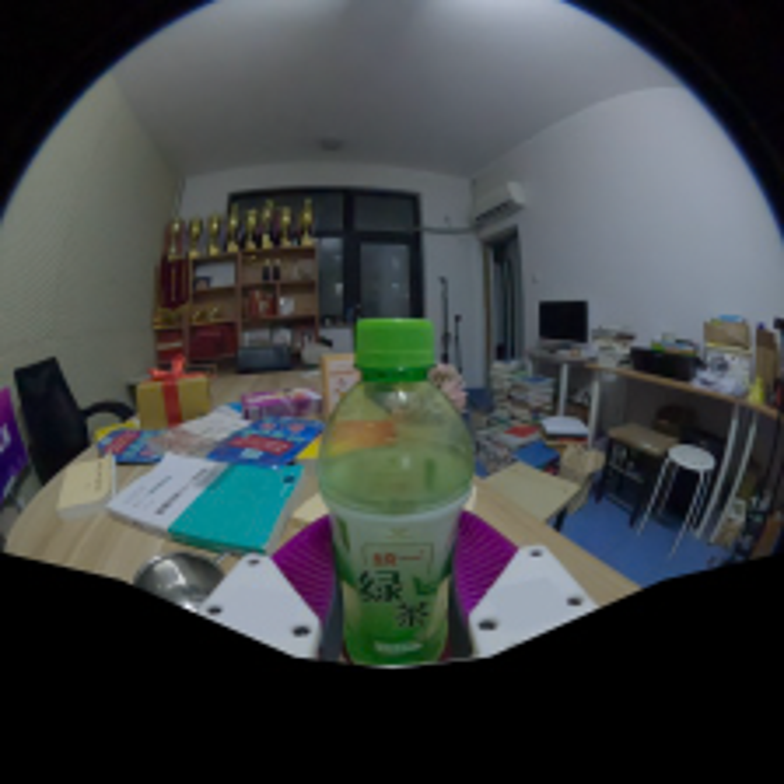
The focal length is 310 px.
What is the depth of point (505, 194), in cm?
247.5
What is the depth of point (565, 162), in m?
1.73
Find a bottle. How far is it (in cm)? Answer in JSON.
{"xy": [397, 460], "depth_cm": 9.0}
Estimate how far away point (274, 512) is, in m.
0.29
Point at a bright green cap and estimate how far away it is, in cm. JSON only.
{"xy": [383, 344], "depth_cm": 9.7}
